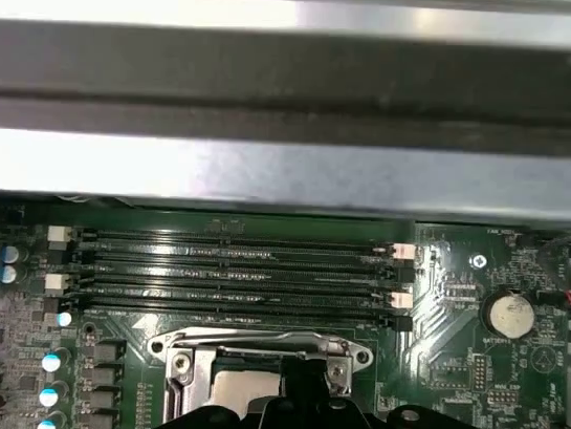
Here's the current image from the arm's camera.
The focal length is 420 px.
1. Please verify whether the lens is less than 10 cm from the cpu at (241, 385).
nope
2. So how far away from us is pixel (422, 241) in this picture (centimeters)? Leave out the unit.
19.4
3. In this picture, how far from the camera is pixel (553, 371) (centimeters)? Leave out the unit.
19.3
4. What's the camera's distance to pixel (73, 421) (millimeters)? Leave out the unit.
184
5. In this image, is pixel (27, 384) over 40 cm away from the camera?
nope
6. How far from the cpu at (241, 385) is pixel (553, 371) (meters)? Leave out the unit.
0.144
